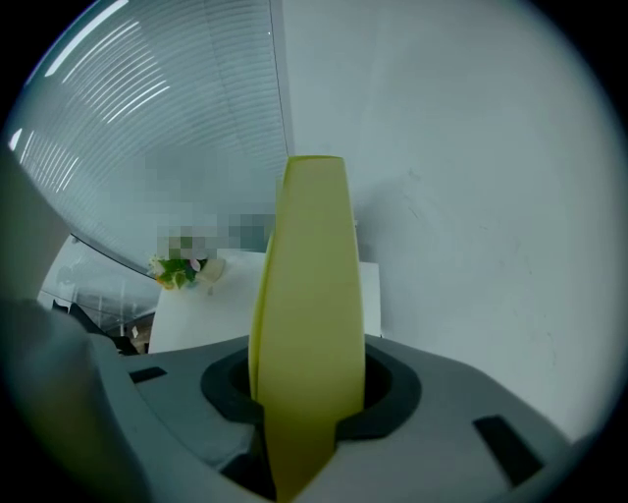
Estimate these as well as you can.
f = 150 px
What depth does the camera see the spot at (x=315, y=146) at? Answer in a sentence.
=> Seen from the camera, the spot at (x=315, y=146) lies at a depth of 51.5 centimetres.
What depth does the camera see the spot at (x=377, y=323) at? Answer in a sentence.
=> Seen from the camera, the spot at (x=377, y=323) lies at a depth of 35.9 centimetres.
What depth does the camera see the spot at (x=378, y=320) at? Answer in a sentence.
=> Seen from the camera, the spot at (x=378, y=320) lies at a depth of 36.1 centimetres.
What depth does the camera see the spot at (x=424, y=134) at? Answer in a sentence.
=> Seen from the camera, the spot at (x=424, y=134) lies at a depth of 25.0 centimetres.
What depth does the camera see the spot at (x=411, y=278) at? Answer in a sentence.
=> Seen from the camera, the spot at (x=411, y=278) lies at a depth of 47.5 centimetres.
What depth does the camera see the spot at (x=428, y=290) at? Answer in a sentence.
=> Seen from the camera, the spot at (x=428, y=290) lies at a depth of 41.5 centimetres.
